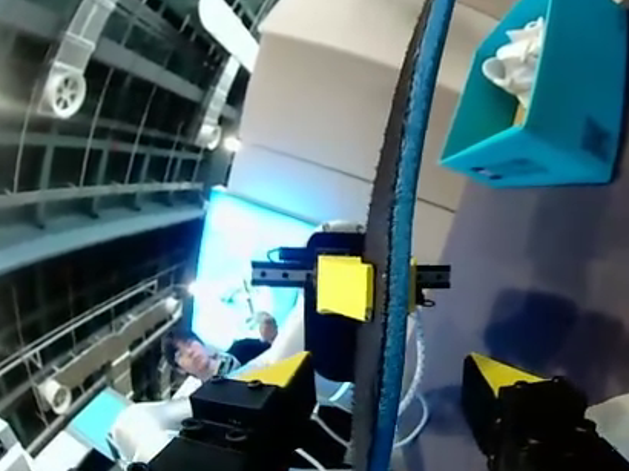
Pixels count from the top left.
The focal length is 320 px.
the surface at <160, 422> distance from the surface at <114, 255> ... 5.18 m
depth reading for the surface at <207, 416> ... 0.08 m
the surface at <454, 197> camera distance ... 1.80 m
